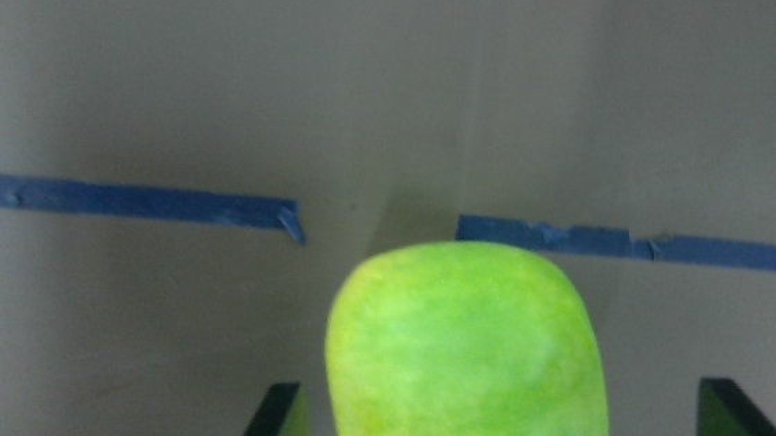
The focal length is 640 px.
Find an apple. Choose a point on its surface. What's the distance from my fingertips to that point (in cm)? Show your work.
Where the fingertips would meet: pixel (497, 394), depth ≈ 16.0 cm
Apple: pixel (466, 375), depth ≈ 15.6 cm
Forward = object depth − fingertip depth = 15.6 − 16.0 = -0.4 cm
Right of the fingertips ≈ -0.8 cm
Down from the fingertips ≈ -0.6 cm
Total distance = √(forward² + right² + down²) = √((-0.4)² + (-0.8)² + (-0.6)²) = 1.1 cm
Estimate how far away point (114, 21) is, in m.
0.184
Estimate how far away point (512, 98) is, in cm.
20.3
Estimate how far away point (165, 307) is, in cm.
20.2
